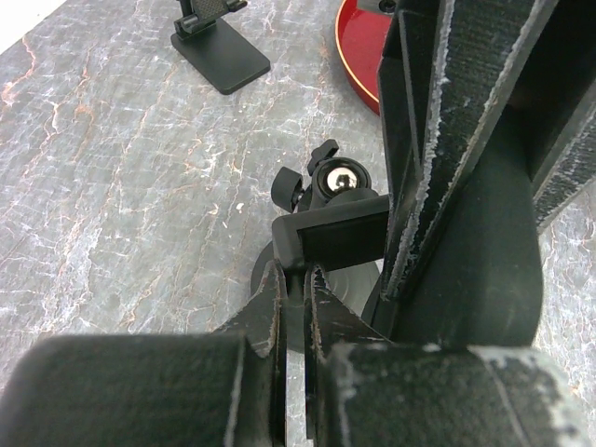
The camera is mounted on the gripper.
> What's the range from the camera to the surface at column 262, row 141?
38.4 cm
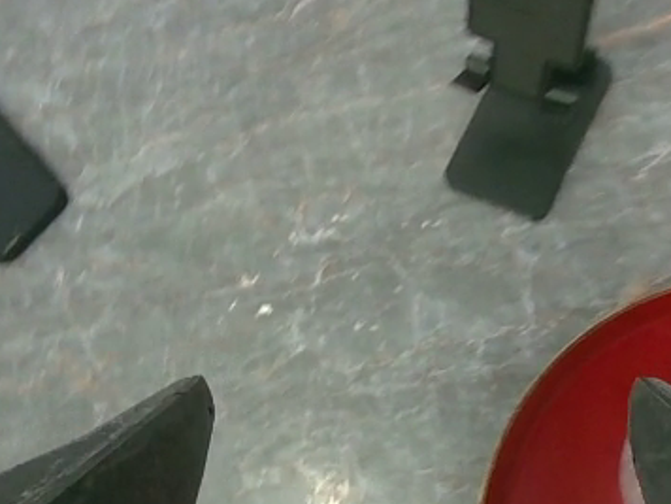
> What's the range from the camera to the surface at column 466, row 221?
45.7 cm
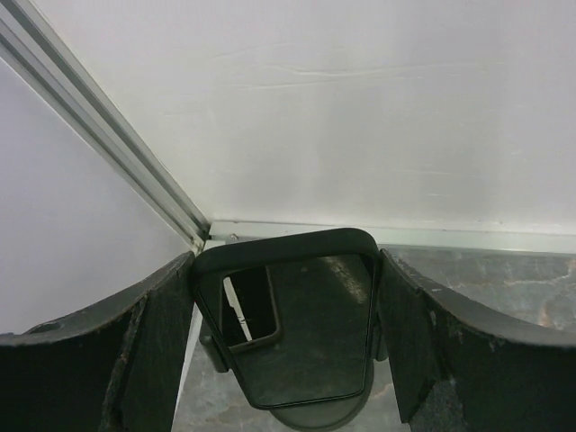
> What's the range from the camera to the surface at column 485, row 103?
25.6 cm
